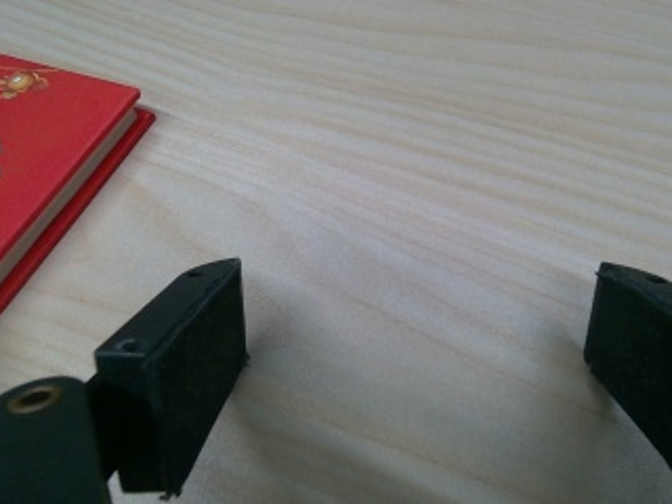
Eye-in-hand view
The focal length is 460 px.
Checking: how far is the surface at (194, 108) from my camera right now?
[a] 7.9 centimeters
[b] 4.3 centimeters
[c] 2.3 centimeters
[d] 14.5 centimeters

d

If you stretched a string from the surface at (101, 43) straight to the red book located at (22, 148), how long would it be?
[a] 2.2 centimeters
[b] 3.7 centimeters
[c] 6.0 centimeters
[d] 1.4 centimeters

c

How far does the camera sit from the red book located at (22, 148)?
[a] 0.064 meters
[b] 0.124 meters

b

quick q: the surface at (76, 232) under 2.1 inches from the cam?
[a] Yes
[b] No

b

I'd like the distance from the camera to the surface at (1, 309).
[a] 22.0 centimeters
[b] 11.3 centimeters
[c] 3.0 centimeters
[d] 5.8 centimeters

b

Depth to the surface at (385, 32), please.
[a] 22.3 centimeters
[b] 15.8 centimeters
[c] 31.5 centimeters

b

